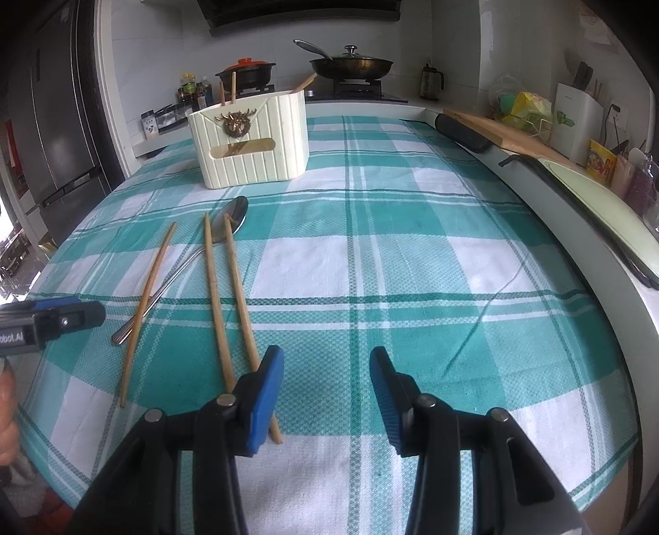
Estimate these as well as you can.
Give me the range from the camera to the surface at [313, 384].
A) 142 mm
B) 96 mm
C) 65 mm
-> A)
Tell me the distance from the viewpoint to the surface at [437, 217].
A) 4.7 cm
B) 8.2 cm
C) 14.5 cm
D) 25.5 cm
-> D)
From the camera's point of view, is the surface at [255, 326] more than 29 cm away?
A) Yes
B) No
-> B)
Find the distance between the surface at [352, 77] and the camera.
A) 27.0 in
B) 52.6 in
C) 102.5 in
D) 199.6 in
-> A)
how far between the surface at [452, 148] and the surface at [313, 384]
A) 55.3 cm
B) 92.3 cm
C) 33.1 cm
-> A)
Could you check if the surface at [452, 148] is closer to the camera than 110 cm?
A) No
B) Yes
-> B)
